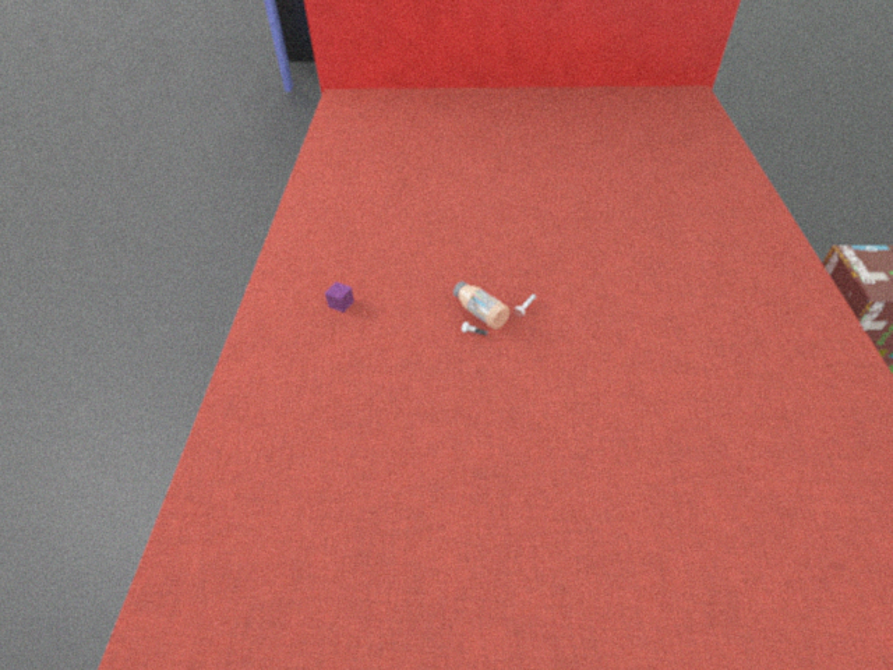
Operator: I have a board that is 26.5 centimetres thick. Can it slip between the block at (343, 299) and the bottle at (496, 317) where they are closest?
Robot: no
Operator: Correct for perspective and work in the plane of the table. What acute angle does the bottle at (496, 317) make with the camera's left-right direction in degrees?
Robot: 47 deg
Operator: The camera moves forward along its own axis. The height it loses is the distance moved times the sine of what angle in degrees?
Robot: 47 deg
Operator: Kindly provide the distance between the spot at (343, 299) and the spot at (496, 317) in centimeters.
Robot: 27.2 centimetres
